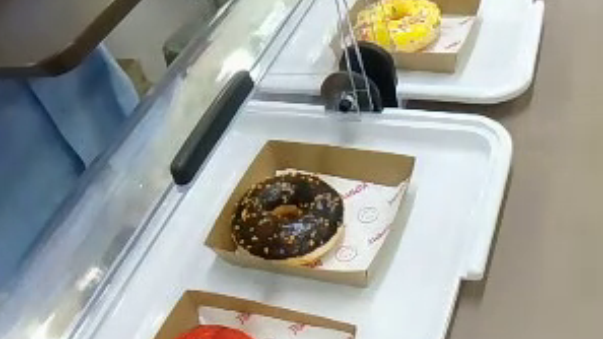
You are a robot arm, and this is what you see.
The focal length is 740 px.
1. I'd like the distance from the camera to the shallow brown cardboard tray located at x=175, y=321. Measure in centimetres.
53.0 cm
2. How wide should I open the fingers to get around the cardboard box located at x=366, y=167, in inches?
5.5 in
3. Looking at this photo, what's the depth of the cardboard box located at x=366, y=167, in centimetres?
63.5 cm
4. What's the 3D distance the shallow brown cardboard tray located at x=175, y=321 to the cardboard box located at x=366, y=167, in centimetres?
21.2 cm
